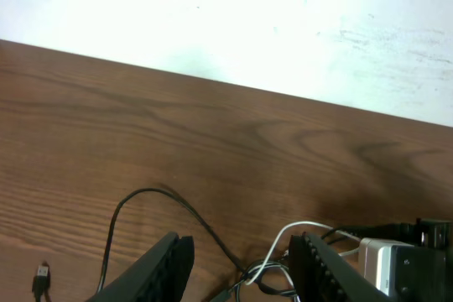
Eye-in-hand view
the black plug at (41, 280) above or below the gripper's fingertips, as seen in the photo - below
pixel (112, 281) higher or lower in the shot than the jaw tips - lower
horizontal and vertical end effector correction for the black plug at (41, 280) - 25cm left, 22cm down
